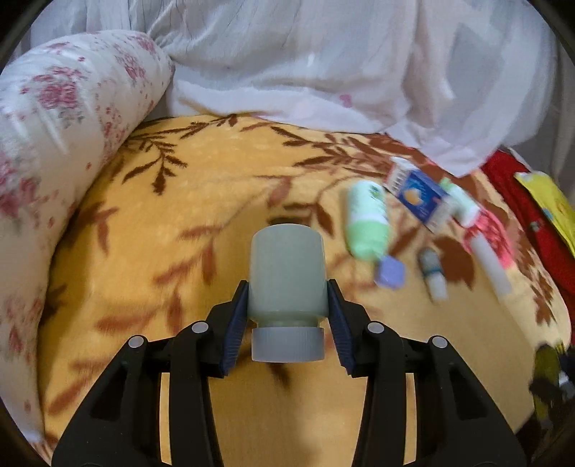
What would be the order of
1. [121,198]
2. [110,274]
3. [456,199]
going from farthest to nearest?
1. [456,199]
2. [121,198]
3. [110,274]

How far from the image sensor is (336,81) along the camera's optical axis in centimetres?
37.1

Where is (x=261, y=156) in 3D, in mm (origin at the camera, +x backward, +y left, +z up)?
(-328, 44, 120)

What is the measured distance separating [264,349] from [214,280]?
0.370 ft

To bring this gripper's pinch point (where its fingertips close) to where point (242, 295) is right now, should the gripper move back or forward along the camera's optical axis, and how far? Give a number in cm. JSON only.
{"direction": "back", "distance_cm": 2.8}

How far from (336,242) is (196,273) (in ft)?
0.483

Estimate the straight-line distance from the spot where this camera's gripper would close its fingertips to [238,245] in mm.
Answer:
99

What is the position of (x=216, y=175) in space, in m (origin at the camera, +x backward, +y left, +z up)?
(-0.287, 0.100, 0.080)

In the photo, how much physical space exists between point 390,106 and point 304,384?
51.3 centimetres

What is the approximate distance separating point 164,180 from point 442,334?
15.34 inches

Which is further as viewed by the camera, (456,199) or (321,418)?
(456,199)

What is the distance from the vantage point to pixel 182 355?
0.197ft

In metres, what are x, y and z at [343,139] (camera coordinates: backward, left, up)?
(-0.398, -0.106, 0.183)

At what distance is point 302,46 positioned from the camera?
319 mm

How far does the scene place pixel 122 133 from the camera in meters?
0.245

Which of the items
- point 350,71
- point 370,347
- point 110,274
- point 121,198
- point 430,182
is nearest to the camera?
point 370,347

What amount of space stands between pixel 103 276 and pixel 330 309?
0.222 metres

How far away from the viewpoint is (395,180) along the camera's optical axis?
0.992ft

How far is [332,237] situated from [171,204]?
0.191 meters

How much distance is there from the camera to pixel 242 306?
98 mm

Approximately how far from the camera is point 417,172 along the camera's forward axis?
0.275 m

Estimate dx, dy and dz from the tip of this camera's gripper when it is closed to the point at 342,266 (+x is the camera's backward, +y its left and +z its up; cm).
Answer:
(-8.9, -5.5, 0.0)

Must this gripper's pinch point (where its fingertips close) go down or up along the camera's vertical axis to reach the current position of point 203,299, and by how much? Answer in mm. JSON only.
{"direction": "down", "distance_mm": 23}

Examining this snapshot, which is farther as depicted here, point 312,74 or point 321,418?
point 312,74

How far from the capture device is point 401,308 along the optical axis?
197 mm

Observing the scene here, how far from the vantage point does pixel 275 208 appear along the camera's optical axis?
0.256 metres
